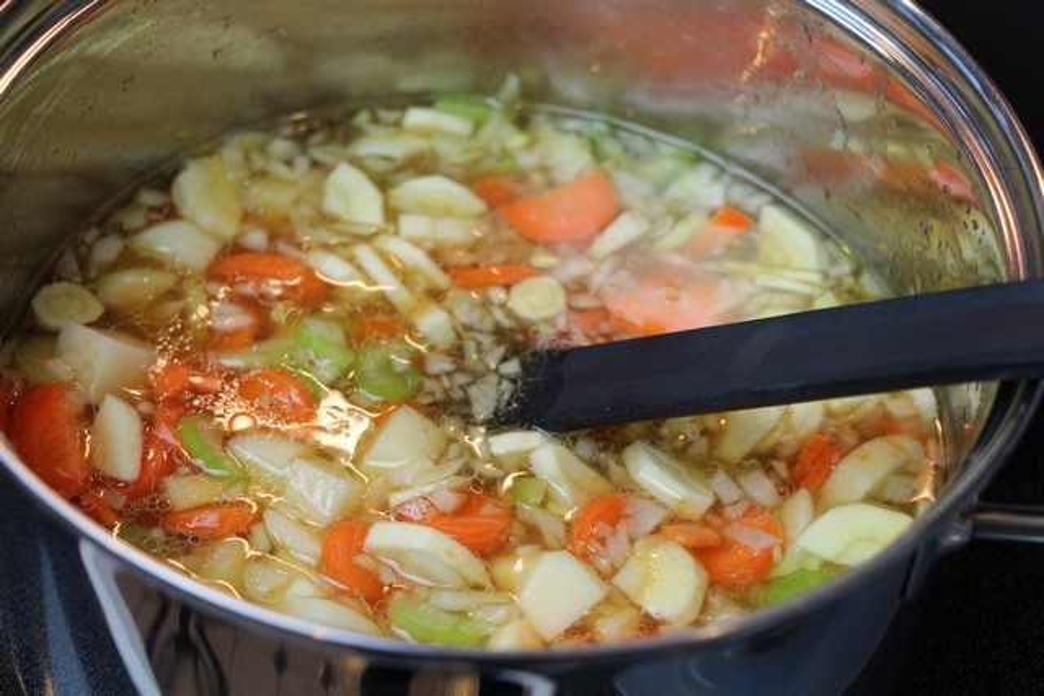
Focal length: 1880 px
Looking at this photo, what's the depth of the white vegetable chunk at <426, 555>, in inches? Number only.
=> 17.5
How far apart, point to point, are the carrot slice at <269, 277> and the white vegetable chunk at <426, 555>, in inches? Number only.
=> 4.5
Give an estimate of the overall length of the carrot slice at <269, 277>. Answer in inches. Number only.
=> 1.3
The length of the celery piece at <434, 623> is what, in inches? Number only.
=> 0.9
